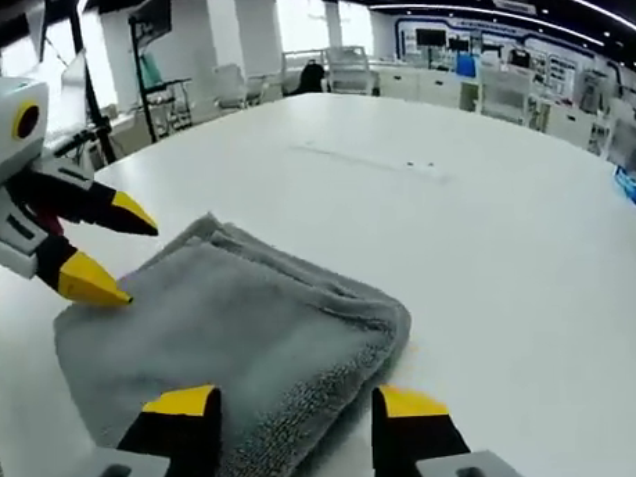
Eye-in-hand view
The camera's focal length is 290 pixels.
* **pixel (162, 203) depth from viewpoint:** 39.1cm
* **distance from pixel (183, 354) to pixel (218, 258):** 7.3cm
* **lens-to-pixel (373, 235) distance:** 28.4cm
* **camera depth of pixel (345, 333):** 14.1cm
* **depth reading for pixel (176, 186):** 44.0cm
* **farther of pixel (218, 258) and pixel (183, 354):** pixel (218, 258)
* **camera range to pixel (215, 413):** 8.4cm
